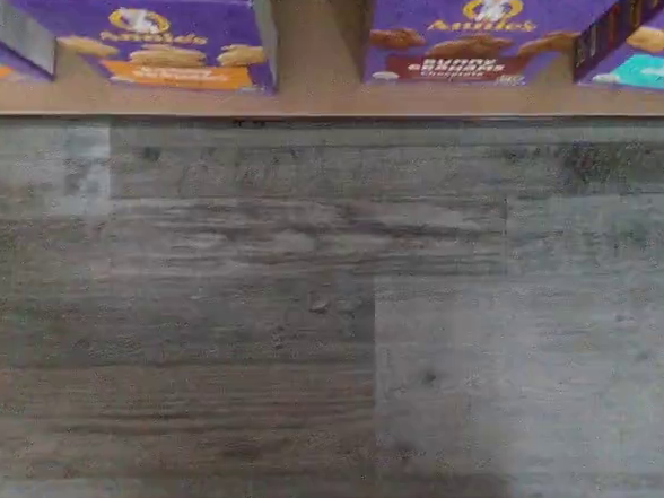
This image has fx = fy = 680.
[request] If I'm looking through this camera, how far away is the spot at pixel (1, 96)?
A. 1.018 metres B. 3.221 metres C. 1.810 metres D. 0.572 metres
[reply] D
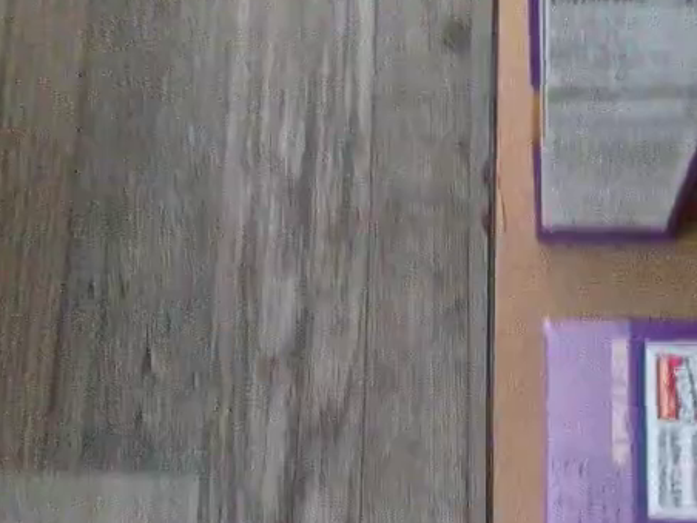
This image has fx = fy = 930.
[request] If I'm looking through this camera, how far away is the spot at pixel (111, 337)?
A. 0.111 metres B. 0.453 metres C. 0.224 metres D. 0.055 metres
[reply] B
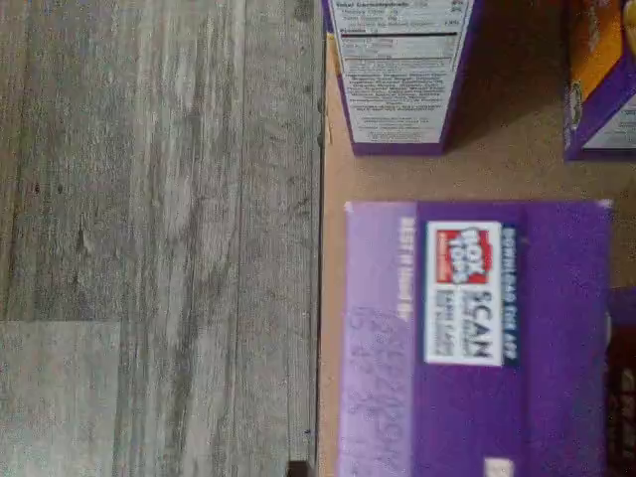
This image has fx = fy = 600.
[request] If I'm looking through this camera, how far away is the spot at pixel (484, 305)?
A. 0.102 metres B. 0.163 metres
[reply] A
